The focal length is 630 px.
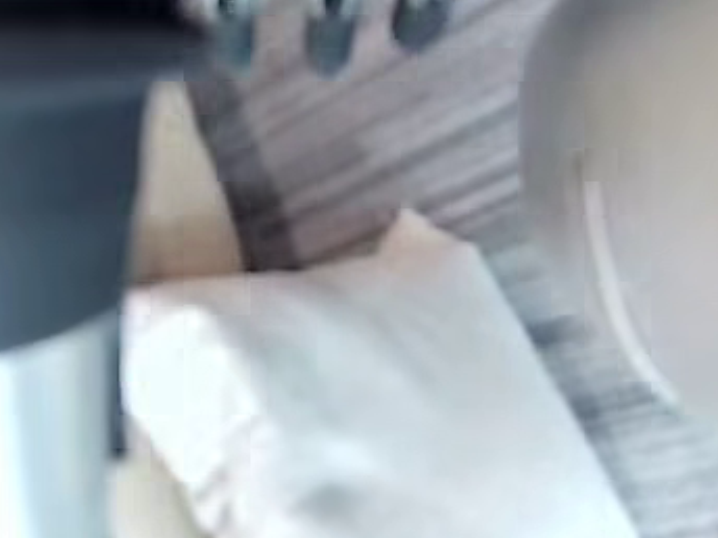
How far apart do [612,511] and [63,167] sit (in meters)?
0.583

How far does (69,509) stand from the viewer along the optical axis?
0.212 ft

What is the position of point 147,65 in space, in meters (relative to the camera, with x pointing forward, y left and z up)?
(0.054, 0.019, 0.019)

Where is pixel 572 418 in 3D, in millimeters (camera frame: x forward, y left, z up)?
(561, -165, -116)

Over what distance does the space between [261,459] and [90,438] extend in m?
0.316

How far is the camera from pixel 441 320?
577 millimetres

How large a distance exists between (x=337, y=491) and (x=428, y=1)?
0.309 m

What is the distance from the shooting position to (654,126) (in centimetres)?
16.3

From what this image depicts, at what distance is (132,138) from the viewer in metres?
0.057

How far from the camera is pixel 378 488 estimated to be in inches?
16.12

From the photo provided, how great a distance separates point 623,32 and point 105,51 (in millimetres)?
154

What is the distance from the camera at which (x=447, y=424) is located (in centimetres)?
49.7

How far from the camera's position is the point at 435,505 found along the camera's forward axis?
43.8 cm

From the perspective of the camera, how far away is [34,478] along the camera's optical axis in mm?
62

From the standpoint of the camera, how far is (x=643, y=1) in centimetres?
16.2

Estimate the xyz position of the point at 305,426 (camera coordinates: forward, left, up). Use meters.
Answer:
(0.400, 0.034, -0.096)
